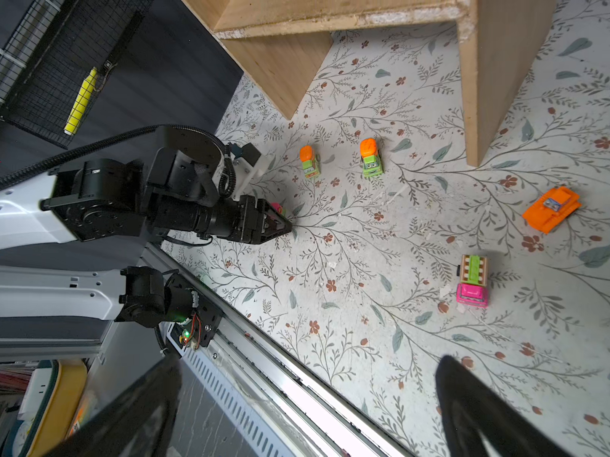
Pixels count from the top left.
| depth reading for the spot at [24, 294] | 352 mm |
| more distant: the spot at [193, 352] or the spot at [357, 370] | the spot at [193, 352] |
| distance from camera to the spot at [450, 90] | 387 mm |
